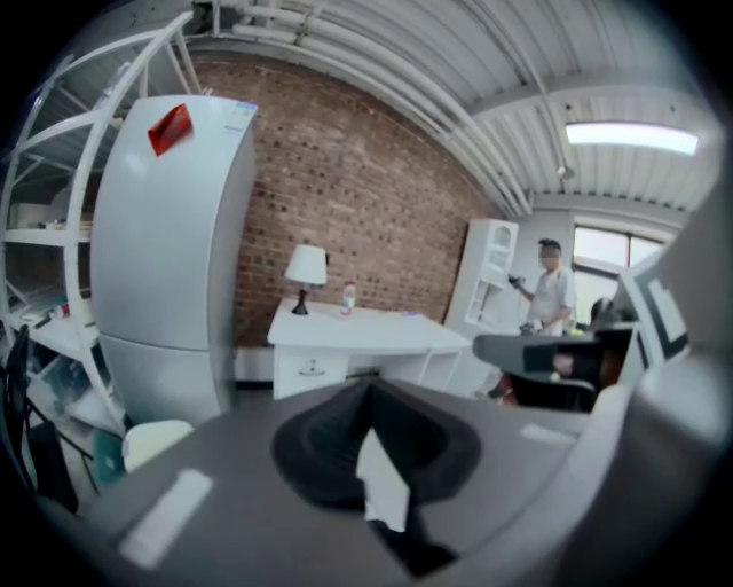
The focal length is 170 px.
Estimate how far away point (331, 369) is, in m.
0.738
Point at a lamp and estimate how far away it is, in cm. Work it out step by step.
Pixel: (306, 267)
Endpoints: (291, 279), (325, 279)
Apparent span = 325 - 291 = 34 px
Real span ≈ 16.4 cm
Distance = focal length × real span / apparent span = 170 × 16.4 / 34 = 82.0 cm
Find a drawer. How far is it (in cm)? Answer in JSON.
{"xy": [301, 372], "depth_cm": 68.9}
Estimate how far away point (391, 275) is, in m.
1.471
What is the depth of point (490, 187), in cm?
181.1
